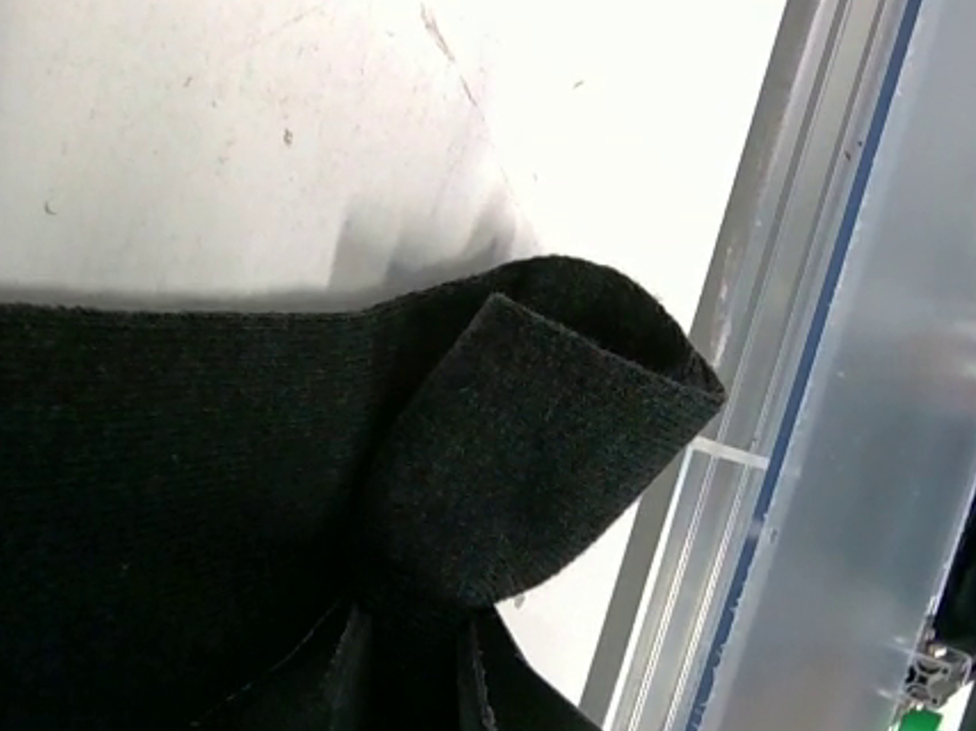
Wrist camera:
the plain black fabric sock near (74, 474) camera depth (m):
0.098
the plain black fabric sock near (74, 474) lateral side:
left
